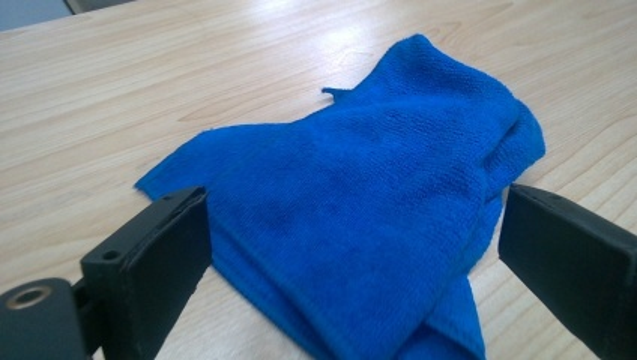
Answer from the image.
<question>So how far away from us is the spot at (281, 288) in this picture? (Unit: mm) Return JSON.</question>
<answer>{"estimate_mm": 148}</answer>
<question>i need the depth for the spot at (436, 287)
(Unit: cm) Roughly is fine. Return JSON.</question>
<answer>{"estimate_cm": 13}</answer>
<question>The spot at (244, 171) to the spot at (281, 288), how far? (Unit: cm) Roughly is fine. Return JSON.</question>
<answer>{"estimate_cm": 6}</answer>
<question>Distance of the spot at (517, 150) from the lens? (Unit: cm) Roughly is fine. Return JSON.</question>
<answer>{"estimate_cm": 18}</answer>
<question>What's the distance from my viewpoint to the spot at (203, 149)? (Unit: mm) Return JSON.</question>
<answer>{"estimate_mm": 191}</answer>
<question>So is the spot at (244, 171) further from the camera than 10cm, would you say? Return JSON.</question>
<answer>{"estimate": true}</answer>
